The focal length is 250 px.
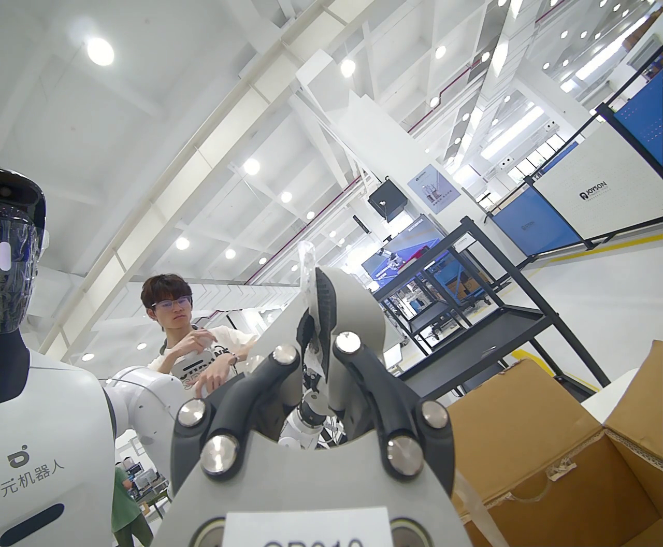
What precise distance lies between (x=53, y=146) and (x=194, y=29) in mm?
2555

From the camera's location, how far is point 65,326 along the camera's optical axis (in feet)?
13.906

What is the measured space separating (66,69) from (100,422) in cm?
451.6

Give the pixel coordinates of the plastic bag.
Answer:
[308, 261]

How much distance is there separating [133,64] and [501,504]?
4769 mm

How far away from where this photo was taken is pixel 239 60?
3.394 meters

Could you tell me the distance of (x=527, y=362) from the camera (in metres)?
0.354

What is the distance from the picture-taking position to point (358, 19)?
8.505ft

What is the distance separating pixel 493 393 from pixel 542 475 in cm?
10.7

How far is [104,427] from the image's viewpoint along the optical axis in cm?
35.0

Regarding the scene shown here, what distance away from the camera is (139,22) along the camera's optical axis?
2578 millimetres

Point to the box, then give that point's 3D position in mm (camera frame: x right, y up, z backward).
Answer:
[543, 430], at (279, -193, -294)

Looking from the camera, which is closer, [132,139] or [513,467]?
[513,467]

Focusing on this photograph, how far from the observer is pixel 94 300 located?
404.9 centimetres

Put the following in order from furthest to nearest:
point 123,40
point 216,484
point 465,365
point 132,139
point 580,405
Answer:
point 132,139 > point 123,40 > point 465,365 > point 580,405 > point 216,484

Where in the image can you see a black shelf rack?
(483,324)

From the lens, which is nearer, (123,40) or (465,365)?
(465,365)

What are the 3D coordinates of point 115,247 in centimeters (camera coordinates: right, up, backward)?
(-338.3, 48.0, -398.9)

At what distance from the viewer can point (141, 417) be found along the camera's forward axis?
45.4 centimetres

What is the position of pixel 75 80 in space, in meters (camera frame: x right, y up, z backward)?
(-3.082, 2.479, -2.760)
